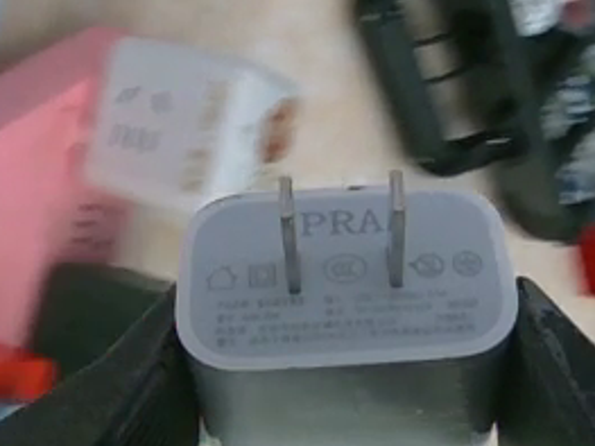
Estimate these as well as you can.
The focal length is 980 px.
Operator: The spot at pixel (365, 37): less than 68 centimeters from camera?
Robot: yes
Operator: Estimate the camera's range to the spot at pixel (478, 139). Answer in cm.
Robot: about 55.4 centimeters
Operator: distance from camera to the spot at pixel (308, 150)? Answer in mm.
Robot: about 505 millimeters
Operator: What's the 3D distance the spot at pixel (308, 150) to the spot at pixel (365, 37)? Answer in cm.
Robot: about 6.6 centimeters
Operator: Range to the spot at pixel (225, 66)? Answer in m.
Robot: about 0.333 meters
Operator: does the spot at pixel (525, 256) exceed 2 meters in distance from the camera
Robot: no
